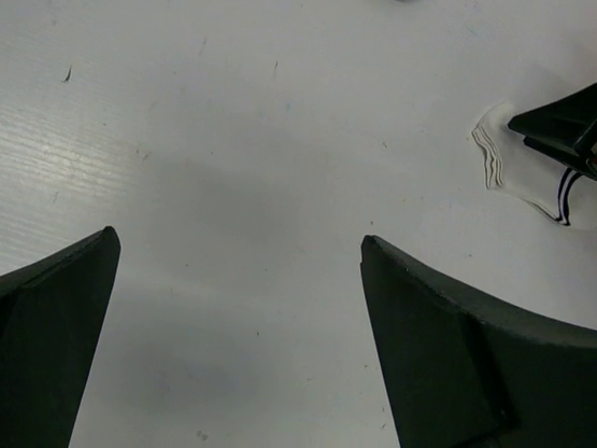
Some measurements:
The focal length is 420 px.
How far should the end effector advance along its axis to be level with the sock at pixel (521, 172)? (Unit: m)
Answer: 0.228 metres.
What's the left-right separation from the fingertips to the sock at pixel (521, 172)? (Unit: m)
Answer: Right 0.293 metres.
